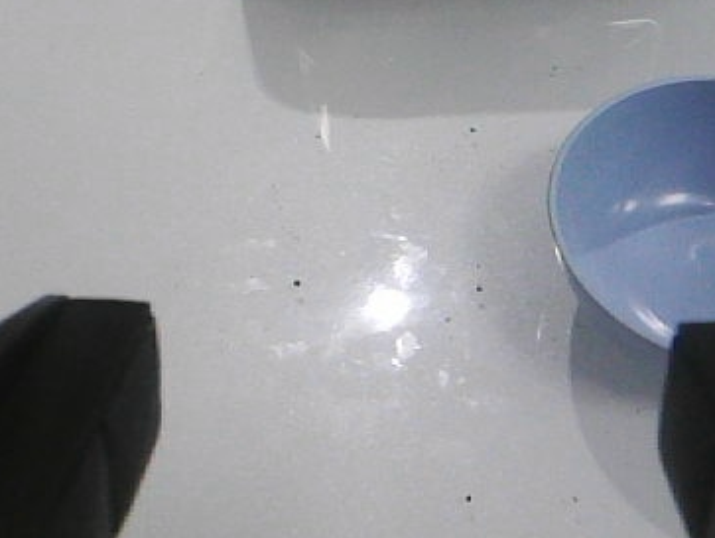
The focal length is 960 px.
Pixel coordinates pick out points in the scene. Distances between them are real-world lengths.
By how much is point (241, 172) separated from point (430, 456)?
16.5cm

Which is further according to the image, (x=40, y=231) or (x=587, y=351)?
(x=40, y=231)

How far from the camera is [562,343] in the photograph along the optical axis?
389 mm

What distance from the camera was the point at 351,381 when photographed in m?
0.391

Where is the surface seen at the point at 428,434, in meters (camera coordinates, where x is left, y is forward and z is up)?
(-0.027, 0.376, -0.062)

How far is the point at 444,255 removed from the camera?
41.9 centimetres

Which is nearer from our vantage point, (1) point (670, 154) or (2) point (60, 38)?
(1) point (670, 154)

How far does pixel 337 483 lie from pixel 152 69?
9.67 inches

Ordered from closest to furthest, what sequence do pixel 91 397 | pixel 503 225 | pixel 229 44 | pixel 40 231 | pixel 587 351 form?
pixel 91 397
pixel 587 351
pixel 503 225
pixel 40 231
pixel 229 44

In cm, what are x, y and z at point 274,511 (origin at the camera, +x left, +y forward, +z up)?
(2.9, 36.7, -8.7)

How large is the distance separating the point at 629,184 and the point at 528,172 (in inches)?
2.04

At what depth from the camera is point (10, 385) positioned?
0.317 feet

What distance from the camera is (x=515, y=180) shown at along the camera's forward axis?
0.436 m

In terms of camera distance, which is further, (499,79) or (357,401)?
(499,79)

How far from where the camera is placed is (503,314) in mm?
400

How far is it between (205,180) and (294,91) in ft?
0.218

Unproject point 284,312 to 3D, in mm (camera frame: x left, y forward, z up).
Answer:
(30, 412, -18)

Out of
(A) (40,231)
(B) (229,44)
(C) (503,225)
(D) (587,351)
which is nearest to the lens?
(D) (587,351)

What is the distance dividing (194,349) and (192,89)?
0.150 m

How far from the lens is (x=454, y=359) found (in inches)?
15.39

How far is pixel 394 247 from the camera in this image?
1.389 feet

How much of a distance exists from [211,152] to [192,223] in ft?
0.138

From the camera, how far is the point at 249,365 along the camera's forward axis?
0.401 m
